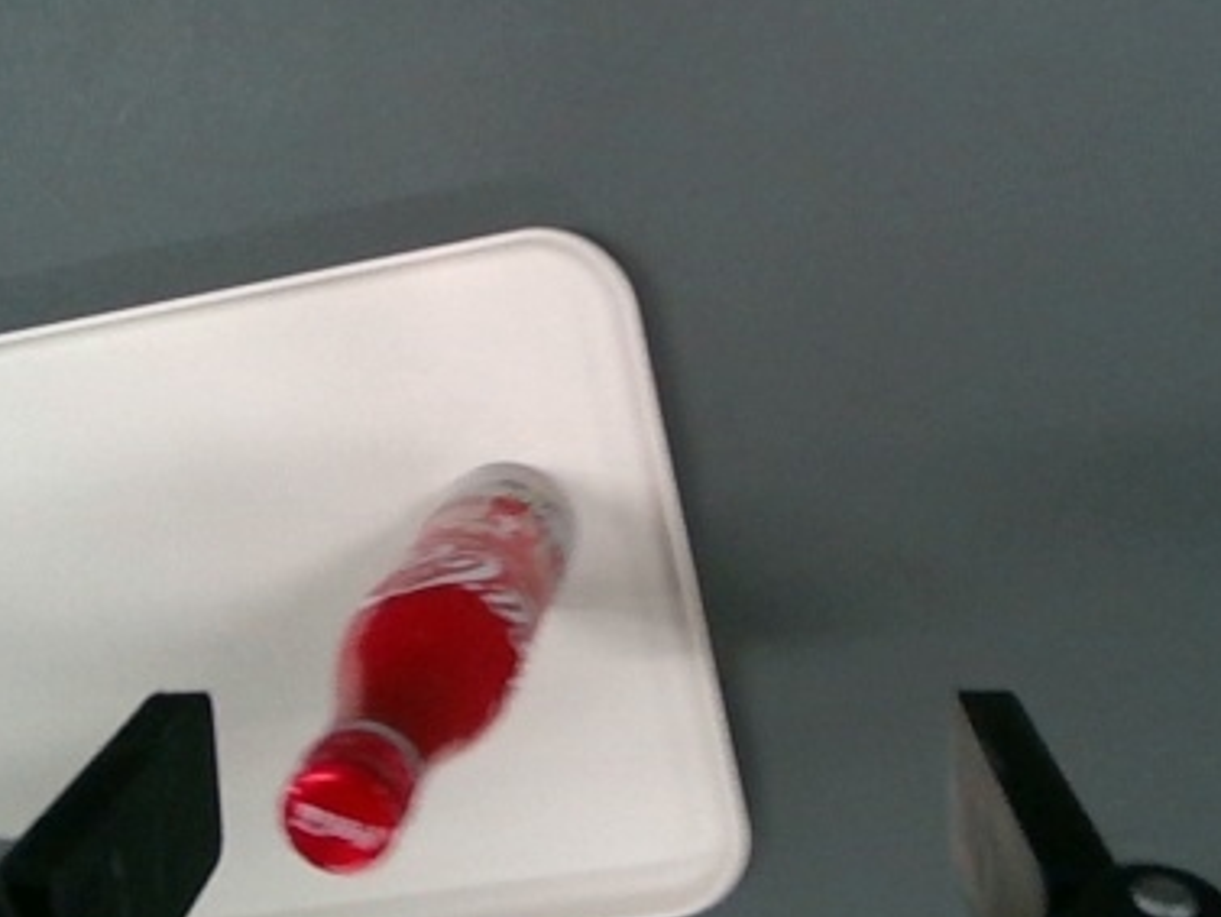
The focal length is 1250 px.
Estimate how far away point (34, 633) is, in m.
0.477
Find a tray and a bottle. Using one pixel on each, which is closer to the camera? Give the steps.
Tray: pixel (24, 516), depth ≈ 47.0 cm
Bottle: pixel (435, 656), depth ≈ 32.8 cm
Depths: 32.8 < 47.0
Closer to the camera: bottle
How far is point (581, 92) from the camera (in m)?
0.433
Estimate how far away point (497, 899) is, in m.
0.479
